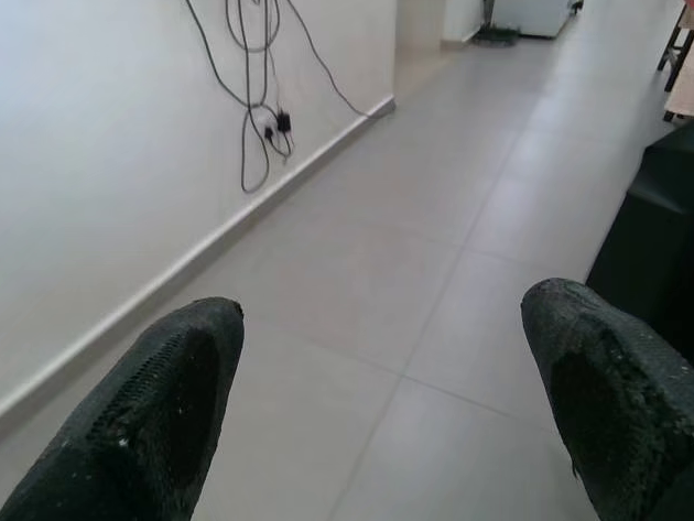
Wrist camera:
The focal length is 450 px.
Q1. Would you say the surface at (329, 452) sits under 50 centimetres away from the camera? Write 1 for yes and 0 for no.
A1. 0

Q2. If I'm looking through this camera, how far away is the surface at (583, 420)? [centimetres] Roughly is fine. Write numbers in words.
A2. eight centimetres

Q3. the depth at the surface at (203, 441)? [centimetres] Roughly is fine. Write numbers in words.
A3. eight centimetres

Q4. If you stretched a string from the surface at (182, 458) straight to the surface at (668, 140), how long would it be? [centimetres] Roughly is fine. Write numbers in words.
A4. sixty-four centimetres

Q5. Need the farther of the surface at (587, 311) and the surface at (668, 140) from the camera.
A5. the surface at (668, 140)

Q6. If I'm looking through this camera, how far away is the surface at (182, 458)? [centimetres] Roughly is fine. Write numbers in words.
A6. seven centimetres

